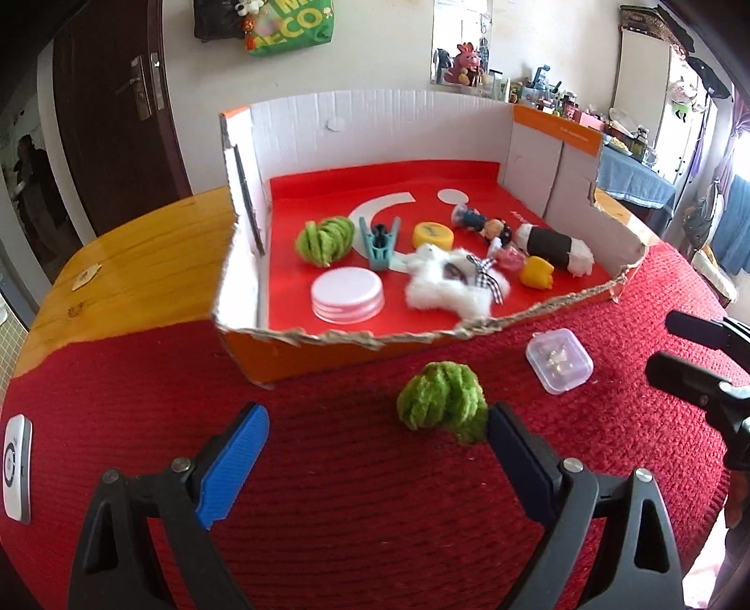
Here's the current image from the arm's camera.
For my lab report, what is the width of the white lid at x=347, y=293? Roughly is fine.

about 3 cm

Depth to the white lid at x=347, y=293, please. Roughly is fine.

about 13 cm

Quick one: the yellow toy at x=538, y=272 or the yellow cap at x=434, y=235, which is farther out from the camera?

the yellow cap

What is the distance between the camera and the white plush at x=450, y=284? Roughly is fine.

about 13 cm

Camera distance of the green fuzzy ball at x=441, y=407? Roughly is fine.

about 10 cm

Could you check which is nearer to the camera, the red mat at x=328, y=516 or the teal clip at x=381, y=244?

the red mat

